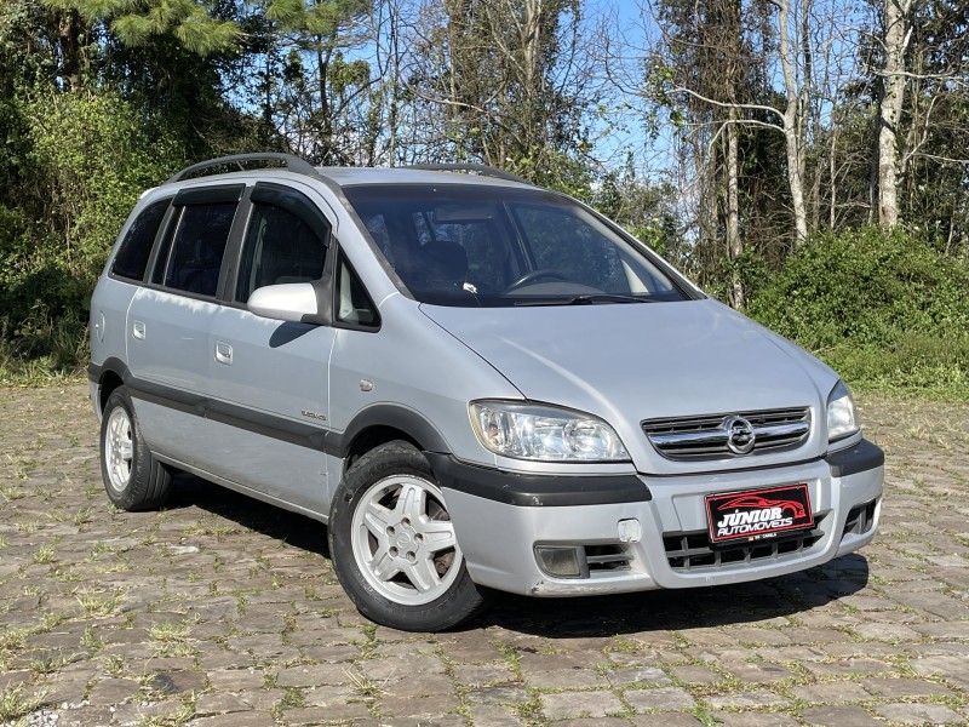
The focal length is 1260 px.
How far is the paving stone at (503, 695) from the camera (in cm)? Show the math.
Edges: (467, 695), (531, 696)
Actual size ≈ 21.4 cm
Size in the image = √((531 − 467)² + (696 − 695)²) = 64 px
Depth = focal length × actual size / size in the image = 1260 × 21.4 / 64 = 421.3 cm
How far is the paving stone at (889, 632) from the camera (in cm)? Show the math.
Edges: (854, 628), (918, 636)
Actual size ≈ 25.0 cm
Size in the image = √((918 − 854)² + (636 − 628)²) = 64 px
Depth = focal length × actual size / size in the image = 1260 × 25.0 / 64 = 492.2 cm
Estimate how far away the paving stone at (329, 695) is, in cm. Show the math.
Edges: (304, 704), (361, 697)
Actual size ≈ 19.0 cm
Size in the image = √((361 − 304)² + (704 − 697)²) = 57 px
Depth = focal length × actual size / size in the image = 1260 × 19.0 / 57 = 420.0 cm
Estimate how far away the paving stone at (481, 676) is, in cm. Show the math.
Edges: (454, 675), (516, 675)
Actual size ≈ 21.6 cm
Size in the image = 516 − 454 = 62 px
Depth = focal length × actual size / size in the image = 1260 × 21.6 / 62 = 439.0 cm
